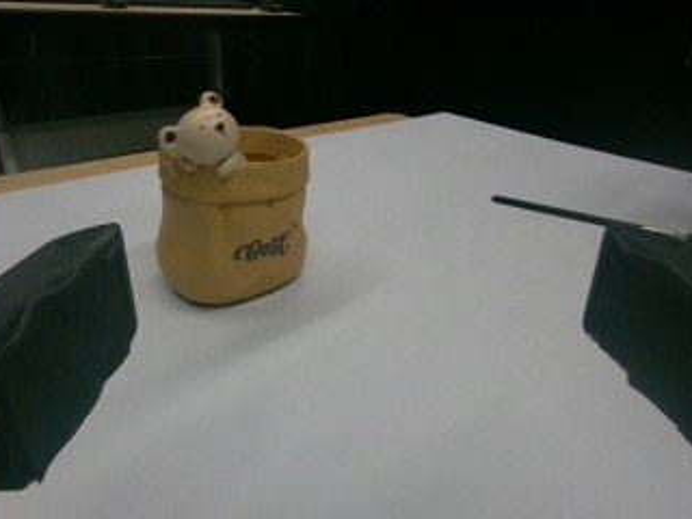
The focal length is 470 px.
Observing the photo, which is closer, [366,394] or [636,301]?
[636,301]

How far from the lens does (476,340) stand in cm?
24.2

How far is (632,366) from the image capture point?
0.077m

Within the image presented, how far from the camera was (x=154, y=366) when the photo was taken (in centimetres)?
20.6

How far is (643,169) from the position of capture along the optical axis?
0.533 metres

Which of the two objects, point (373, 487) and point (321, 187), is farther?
point (321, 187)

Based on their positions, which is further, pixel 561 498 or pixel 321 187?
pixel 321 187

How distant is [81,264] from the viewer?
6.8 cm

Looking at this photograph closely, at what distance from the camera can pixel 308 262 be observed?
0.297 m

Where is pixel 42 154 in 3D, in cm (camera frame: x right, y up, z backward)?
(-101.0, 34.9, -150.9)

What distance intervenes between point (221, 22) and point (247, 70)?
1.225 m

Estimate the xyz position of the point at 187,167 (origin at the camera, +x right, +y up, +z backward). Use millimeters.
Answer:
(-72, 41, -208)

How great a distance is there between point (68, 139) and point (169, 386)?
5.461 feet

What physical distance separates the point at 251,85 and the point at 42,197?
88.86 inches

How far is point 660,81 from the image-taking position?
0.832 metres

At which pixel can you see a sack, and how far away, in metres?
(232, 215), 0.223 metres

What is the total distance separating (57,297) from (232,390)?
5.68 inches

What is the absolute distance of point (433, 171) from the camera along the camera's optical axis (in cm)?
47.5

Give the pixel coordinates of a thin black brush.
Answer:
(602,219)
